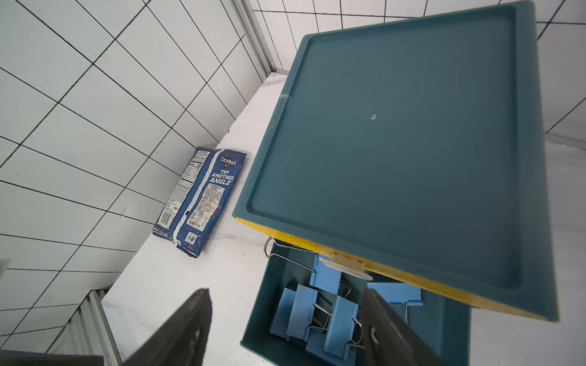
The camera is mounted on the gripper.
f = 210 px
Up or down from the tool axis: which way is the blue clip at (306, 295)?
Down.
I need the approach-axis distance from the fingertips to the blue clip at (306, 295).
Roughly 10.1 cm.
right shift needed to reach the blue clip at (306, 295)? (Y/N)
Y.
